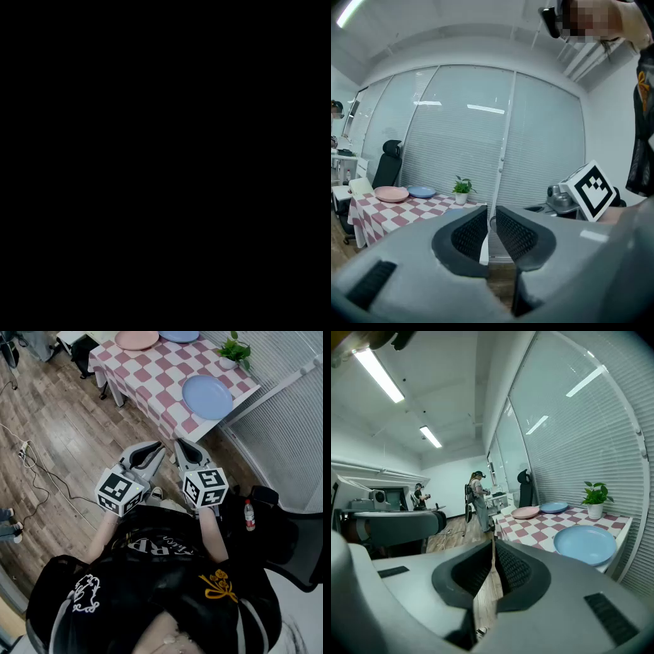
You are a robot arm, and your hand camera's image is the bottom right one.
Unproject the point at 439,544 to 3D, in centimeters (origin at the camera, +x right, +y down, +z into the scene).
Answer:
(-135.5, 132.0, 205.5)

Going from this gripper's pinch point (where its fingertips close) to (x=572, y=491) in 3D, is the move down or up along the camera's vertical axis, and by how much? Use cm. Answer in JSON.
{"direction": "up", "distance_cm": 6.2}

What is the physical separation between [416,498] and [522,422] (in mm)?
3424

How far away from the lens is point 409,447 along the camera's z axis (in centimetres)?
289.8

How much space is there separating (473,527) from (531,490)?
2.293 meters

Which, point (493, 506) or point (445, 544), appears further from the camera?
point (493, 506)

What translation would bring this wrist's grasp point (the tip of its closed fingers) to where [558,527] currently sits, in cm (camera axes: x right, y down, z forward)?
(38.0, 14.6, 35.1)

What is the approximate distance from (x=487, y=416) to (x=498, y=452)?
1.137 metres

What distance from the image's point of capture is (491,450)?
10.045ft

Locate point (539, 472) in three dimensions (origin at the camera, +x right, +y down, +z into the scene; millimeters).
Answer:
(564, -236, 1044)

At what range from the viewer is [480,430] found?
11.194 ft

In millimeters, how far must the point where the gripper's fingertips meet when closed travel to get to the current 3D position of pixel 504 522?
661

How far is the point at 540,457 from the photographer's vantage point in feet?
3.142

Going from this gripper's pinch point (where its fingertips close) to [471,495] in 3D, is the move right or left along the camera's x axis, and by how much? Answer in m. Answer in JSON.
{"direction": "left", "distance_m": 0.487}

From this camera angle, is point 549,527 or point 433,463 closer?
point 549,527

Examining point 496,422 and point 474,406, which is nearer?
point 496,422

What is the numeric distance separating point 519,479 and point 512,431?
77.8 cm

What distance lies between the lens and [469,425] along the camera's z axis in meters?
2.971

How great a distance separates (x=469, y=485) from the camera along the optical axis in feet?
7.300

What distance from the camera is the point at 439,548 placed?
189.6cm

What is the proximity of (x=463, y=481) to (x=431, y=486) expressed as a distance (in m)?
1.450

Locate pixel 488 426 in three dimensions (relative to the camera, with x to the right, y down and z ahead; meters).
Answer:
(-0.122, -1.931, 2.426)

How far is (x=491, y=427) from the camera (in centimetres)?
226.7

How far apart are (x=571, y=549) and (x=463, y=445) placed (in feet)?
15.437

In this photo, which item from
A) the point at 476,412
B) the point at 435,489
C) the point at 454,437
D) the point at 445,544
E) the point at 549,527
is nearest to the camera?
the point at 549,527

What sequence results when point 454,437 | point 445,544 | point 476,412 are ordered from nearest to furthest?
point 445,544 → point 476,412 → point 454,437

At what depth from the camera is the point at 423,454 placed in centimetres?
369.8
